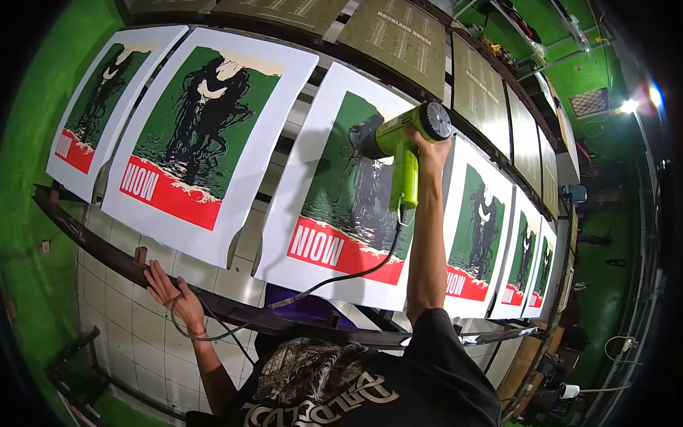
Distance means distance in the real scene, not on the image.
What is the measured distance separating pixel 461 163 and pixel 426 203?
0.457 meters

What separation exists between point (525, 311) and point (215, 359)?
1588mm

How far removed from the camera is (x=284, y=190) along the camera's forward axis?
1.653 ft

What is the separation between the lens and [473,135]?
82.7 centimetres

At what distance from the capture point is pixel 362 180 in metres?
0.573

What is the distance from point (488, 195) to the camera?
0.750m

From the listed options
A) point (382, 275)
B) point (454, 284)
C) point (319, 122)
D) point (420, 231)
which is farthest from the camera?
point (454, 284)

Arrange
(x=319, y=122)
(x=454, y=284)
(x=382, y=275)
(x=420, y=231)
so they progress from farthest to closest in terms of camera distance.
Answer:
(x=454, y=284)
(x=382, y=275)
(x=319, y=122)
(x=420, y=231)

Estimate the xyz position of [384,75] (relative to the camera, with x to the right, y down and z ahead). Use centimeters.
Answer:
(16.4, -51.8, 70.8)

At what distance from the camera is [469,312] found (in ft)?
2.330

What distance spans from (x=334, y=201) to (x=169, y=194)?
41.4 centimetres

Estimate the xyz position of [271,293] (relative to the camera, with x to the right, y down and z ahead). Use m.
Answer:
(-0.209, 0.240, 0.614)

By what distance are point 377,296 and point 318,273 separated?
18.4cm

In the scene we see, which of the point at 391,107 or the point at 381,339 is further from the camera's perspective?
the point at 391,107

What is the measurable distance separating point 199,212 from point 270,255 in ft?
0.649

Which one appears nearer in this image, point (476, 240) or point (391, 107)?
point (391, 107)

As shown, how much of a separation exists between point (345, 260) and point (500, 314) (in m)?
0.910

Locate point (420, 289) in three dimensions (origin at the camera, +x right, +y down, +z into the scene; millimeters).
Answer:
(150, 143, 385)

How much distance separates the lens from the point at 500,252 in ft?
2.547

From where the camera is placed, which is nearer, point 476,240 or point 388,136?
point 388,136

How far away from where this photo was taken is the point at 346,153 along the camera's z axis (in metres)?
0.559

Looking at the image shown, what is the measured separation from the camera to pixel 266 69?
19.01 inches

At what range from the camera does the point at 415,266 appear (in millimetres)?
397
